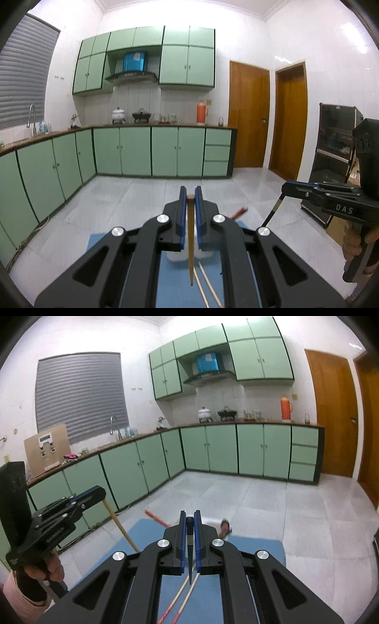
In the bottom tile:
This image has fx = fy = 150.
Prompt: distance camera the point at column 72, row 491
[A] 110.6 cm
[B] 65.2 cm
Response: [A]

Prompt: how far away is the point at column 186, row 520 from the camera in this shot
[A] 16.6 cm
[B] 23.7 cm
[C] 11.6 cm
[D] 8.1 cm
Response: [C]

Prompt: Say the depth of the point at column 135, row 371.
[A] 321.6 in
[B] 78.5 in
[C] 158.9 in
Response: [B]

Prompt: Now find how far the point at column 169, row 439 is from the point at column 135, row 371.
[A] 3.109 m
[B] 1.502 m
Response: [B]

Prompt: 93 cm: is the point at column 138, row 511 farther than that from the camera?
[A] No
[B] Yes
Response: [B]

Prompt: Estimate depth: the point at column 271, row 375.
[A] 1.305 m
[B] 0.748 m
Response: [A]

